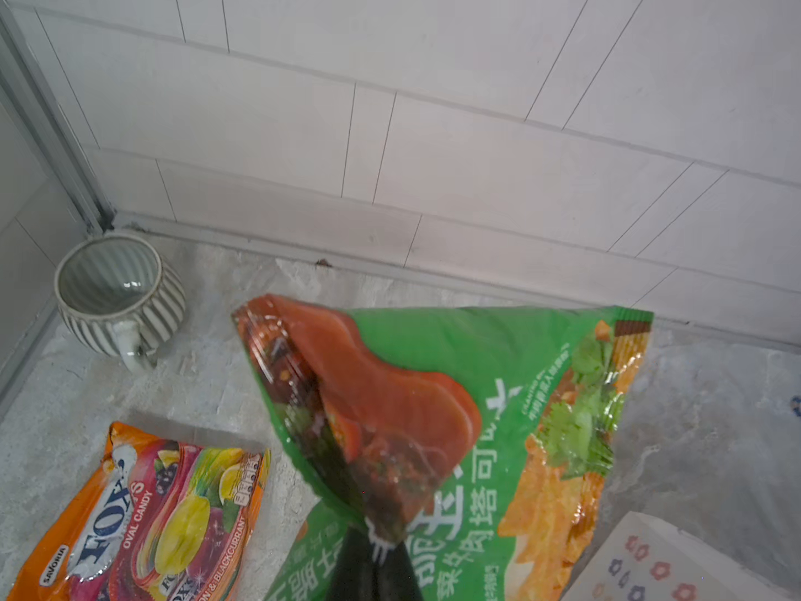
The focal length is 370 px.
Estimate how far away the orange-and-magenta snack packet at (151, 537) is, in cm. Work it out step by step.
Real size ≈ 14.0 cm
Opposite edges: (58, 519), (241, 555)
Size in pixels = √((241 - 58)² + (555 - 519)²) = 187 px
Depth = focal length · real size / size in pixels = 370 · 14.0 / 187 = 27.7 cm
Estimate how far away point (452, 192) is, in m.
0.43
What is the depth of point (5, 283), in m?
0.36
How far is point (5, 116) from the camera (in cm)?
32.7
